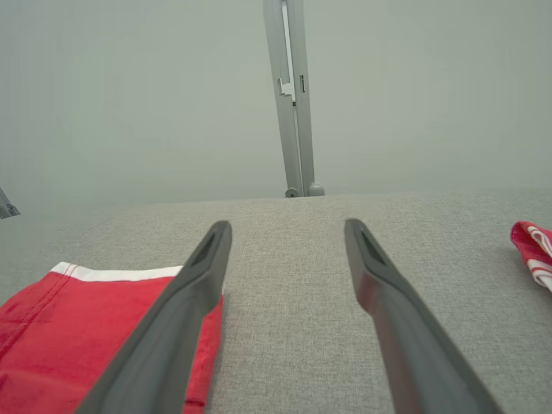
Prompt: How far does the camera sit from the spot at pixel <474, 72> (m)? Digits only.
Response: 0.483

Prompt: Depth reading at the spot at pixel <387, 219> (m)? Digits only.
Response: 0.335

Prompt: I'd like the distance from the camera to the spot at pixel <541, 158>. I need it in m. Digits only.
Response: 0.534

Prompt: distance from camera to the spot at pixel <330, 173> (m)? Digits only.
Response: 0.659

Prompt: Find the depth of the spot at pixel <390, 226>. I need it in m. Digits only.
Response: 0.321

